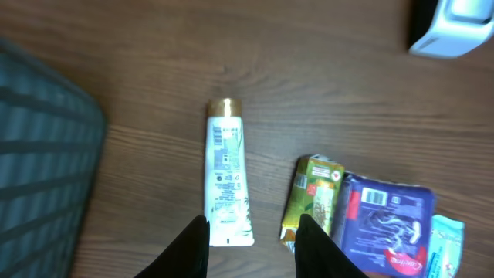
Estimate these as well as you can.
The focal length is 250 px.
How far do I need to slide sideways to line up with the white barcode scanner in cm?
29.1 cm right.
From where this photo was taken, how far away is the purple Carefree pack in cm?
About 33.3 cm.
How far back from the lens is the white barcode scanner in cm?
The white barcode scanner sits about 35.0 cm away.
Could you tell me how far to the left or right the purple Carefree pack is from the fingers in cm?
19.1 cm right to line up with the purple Carefree pack.
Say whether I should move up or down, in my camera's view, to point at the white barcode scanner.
I'd say up.
